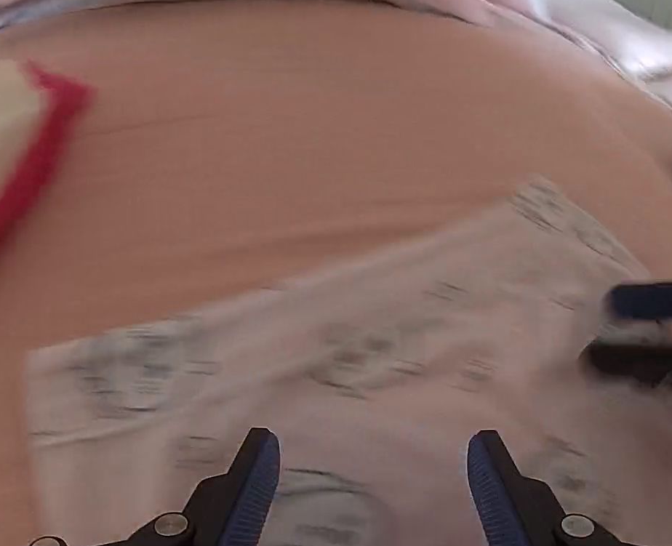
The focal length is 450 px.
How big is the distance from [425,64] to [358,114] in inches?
5.71

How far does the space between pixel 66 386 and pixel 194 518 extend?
0.107 metres

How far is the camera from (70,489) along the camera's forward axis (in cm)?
12.1

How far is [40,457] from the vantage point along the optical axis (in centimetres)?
12.6

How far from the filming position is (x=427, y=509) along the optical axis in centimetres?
13.0

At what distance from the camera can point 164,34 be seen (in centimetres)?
40.9

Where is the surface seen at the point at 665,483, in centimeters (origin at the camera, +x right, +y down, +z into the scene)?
(13.7, 8.4, 13.5)

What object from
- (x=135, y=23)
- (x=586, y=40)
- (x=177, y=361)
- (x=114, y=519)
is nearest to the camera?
(x=114, y=519)

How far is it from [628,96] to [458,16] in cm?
25.8

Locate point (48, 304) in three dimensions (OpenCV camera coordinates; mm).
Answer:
(-129, 11, 172)

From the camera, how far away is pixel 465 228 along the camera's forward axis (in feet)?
0.753

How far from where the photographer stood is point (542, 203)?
10.09 inches

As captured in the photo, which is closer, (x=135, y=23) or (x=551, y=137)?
(x=551, y=137)

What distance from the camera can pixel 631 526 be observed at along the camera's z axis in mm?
123

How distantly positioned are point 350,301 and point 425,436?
0.213ft

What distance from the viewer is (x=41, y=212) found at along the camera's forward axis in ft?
0.694

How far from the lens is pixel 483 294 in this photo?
0.198 meters

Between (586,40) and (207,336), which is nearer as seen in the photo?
(207,336)

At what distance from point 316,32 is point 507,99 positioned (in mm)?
208

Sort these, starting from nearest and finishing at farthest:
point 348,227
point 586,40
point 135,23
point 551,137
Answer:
1. point 348,227
2. point 551,137
3. point 135,23
4. point 586,40

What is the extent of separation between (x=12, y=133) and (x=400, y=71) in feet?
1.013

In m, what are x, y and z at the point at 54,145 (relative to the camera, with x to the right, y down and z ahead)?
(-0.169, -0.081, 0.225)

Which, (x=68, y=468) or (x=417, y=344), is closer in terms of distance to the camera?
(x=68, y=468)
